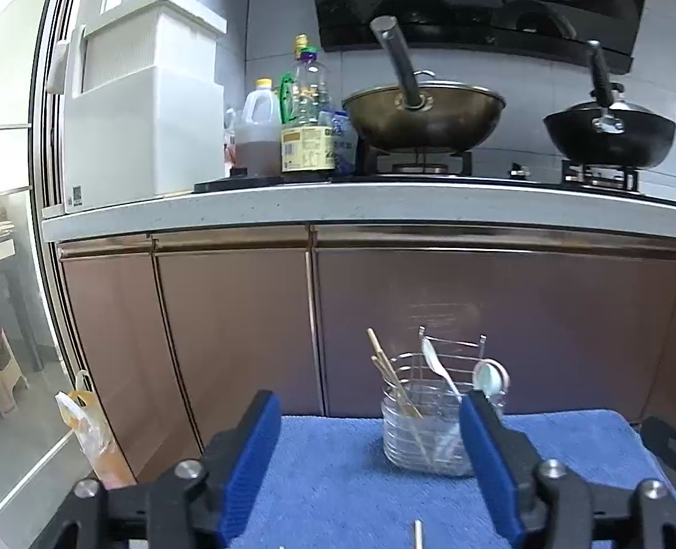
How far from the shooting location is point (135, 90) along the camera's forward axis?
458mm

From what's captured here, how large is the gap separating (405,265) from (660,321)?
16.40 inches

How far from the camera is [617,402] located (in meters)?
0.45

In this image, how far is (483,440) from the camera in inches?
3.40

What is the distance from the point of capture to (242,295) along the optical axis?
513 mm

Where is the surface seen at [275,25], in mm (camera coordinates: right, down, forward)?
(-200, -735, 905)

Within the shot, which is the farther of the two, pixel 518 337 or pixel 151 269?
pixel 151 269

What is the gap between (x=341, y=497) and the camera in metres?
0.38

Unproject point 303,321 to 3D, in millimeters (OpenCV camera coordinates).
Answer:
(-48, 65, 506)

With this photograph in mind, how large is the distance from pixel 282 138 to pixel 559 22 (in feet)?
2.54

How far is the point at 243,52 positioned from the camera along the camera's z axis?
92.3cm

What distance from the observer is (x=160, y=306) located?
21.46 inches

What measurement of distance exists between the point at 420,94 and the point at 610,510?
1.921 feet

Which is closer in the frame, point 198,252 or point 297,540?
point 297,540

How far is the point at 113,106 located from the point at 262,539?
2.087 feet

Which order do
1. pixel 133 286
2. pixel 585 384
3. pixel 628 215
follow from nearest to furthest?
pixel 628 215, pixel 585 384, pixel 133 286

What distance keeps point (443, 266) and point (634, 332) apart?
1.066 ft

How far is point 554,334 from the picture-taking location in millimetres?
446

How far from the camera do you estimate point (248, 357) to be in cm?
54.0

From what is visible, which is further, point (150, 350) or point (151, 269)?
point (150, 350)

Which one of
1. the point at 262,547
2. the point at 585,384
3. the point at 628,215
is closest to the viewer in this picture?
the point at 262,547

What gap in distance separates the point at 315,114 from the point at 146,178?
0.34 meters

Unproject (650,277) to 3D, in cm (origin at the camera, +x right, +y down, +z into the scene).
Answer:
(44.8, -0.4, 39.3)
